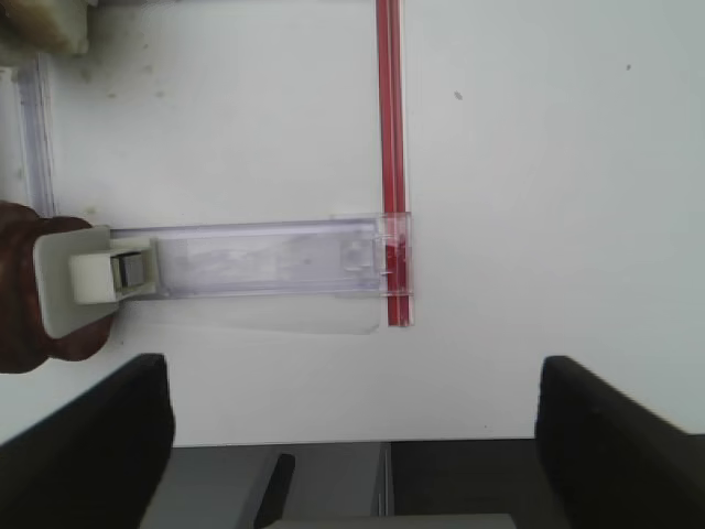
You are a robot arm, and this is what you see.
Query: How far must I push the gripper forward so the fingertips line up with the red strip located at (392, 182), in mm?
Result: Approx. 141 millimeters
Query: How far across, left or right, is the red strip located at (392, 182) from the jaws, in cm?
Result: 1.8 centimeters right
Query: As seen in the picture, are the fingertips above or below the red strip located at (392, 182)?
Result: Below
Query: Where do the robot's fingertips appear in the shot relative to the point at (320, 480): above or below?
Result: Above
